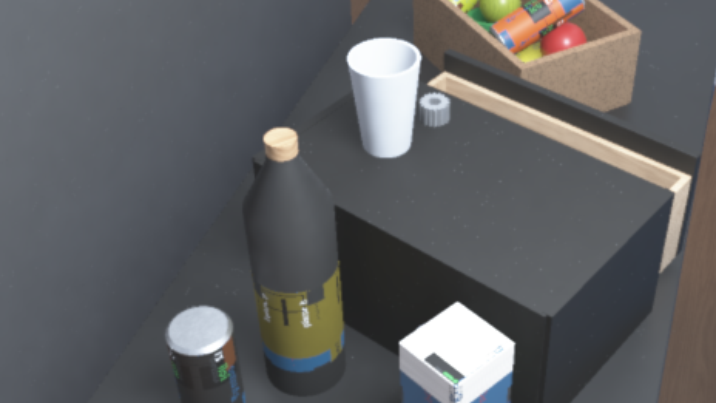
What's the depth to the bottle at pixel (295,270)? Round it. Say it as you would aloud.
Answer: one hundred two centimetres
Give the depth of the spot at pixel (452,13) relative to the camera. Round it. Say it as you would aloud.
Answer: one hundred fifty-two centimetres
dist the can at pixel (206,366) to the bottle at pixel (295,270)? Round it. Say it as you would aloud.
Answer: thirteen centimetres
Where along the depth axis is the cup at pixel (385,93), counting from the camera? Round it. Say it as you would aloud.
Answer: one hundred ten centimetres
